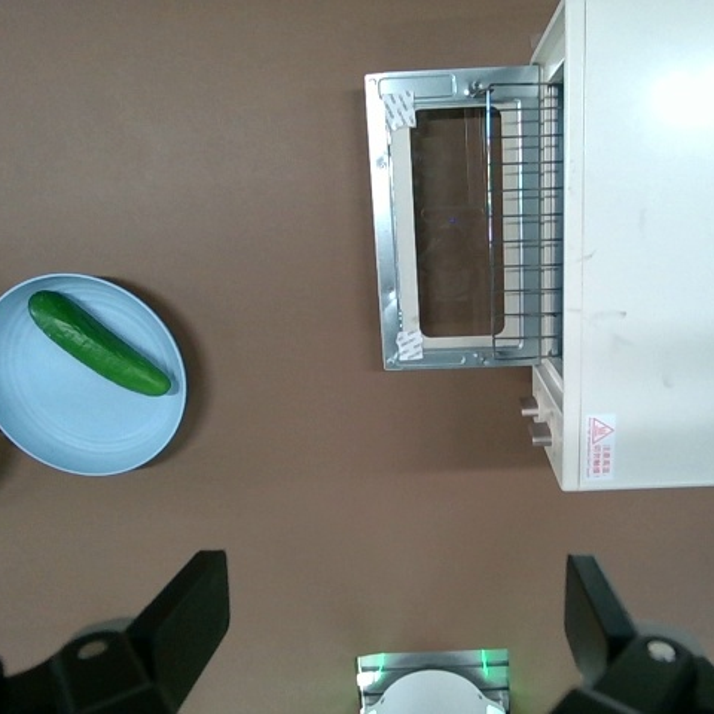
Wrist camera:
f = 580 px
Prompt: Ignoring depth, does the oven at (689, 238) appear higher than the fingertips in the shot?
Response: yes

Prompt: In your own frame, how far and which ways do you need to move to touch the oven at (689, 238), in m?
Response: 0.182 metres right, then 0.105 metres up, then 0.266 metres forward

